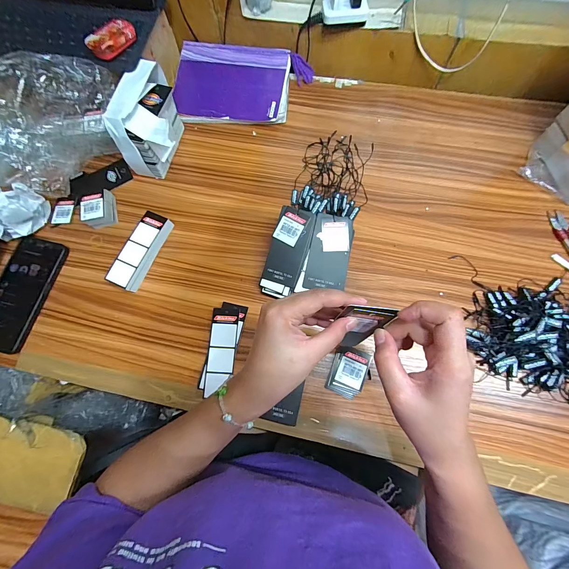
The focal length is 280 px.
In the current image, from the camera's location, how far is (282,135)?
1.621 ft

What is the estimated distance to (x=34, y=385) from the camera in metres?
0.433

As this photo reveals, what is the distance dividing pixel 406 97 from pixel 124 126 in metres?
0.471

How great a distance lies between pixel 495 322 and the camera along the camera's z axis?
37.9 centimetres

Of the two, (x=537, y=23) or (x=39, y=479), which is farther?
(x=537, y=23)

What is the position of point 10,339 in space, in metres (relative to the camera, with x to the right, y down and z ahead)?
(-0.391, 0.079, 0.401)

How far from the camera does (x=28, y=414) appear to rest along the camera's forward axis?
1.261 ft

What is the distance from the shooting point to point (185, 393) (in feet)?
1.252

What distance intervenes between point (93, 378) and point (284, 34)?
2.105 feet

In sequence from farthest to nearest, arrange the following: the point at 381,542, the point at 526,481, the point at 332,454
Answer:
the point at 332,454
the point at 526,481
the point at 381,542

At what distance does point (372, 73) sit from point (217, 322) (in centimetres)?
53.2

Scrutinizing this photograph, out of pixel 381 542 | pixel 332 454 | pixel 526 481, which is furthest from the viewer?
pixel 332 454

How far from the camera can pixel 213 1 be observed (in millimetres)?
471

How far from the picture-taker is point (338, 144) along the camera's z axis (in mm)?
485

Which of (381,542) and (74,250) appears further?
(74,250)

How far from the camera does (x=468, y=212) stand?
0.440 m

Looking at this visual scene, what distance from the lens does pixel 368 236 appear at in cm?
43.3

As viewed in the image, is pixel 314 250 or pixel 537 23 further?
pixel 537 23

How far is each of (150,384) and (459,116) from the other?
655 mm

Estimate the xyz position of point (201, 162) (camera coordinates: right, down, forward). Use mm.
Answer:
(-147, -217, 498)

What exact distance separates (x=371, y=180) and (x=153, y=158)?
0.351 metres

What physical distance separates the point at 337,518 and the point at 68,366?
39.6 cm

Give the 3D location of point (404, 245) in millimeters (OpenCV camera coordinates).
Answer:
(184, -60, 430)
